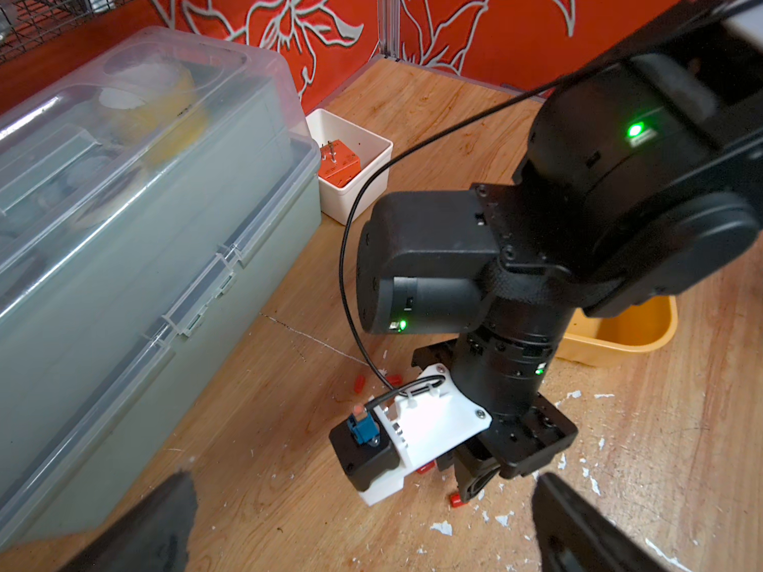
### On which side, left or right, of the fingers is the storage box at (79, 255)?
left

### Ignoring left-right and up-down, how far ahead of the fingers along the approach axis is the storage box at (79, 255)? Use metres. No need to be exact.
0.15

